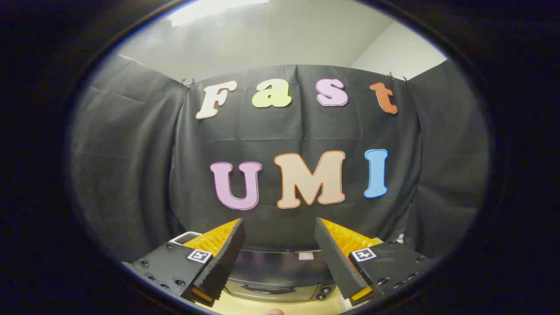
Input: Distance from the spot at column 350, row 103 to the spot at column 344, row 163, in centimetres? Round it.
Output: 42 centimetres
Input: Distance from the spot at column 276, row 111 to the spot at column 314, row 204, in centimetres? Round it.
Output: 60 centimetres
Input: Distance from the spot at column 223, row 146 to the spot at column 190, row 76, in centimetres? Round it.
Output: 141 centimetres
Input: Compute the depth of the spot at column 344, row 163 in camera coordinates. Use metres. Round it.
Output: 0.69 metres
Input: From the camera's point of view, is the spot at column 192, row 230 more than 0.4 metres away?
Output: yes
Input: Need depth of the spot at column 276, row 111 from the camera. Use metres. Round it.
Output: 0.74 metres
